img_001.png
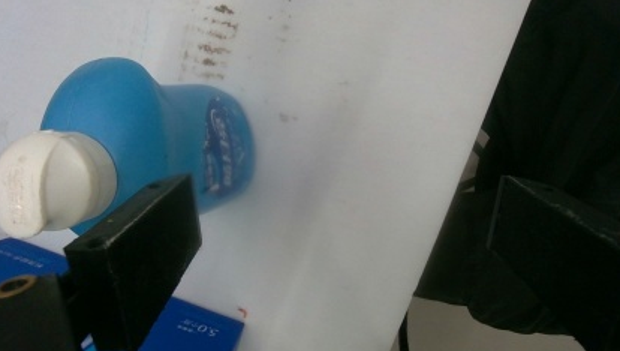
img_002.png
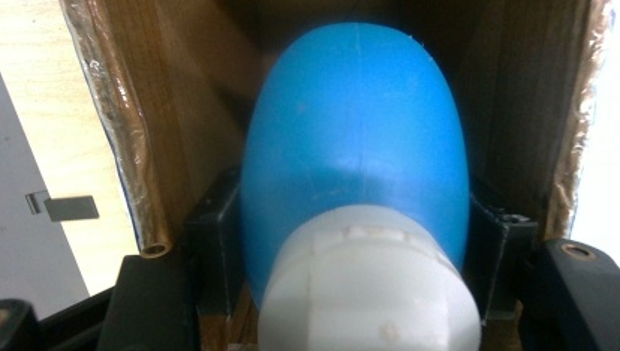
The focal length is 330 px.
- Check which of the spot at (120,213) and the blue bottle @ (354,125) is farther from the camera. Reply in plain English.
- Ranking the spot at (120,213) and the blue bottle @ (354,125) by depth, the farther comes out as the spot at (120,213).
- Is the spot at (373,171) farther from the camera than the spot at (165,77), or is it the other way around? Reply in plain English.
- Of the spot at (373,171) and the spot at (165,77), the more remote from the camera is the spot at (165,77).
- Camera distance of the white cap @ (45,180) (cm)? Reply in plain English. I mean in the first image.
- Looking through the camera, the white cap @ (45,180) is about 9.8 centimetres away.
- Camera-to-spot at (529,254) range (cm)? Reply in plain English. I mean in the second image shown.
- From the lens, the spot at (529,254) is about 7.2 centimetres away.
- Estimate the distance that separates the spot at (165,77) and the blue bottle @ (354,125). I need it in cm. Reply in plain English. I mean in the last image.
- The spot at (165,77) and the blue bottle @ (354,125) are 5.5 centimetres apart.
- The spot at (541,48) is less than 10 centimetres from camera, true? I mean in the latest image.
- yep
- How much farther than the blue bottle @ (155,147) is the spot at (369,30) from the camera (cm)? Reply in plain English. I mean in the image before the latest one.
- The depth of the spot at (369,30) exceeds that of the blue bottle @ (155,147) by 13.5 centimetres.
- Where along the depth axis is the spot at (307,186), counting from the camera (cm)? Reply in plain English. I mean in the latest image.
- The photo places the spot at (307,186) at a depth of 7.0 centimetres.
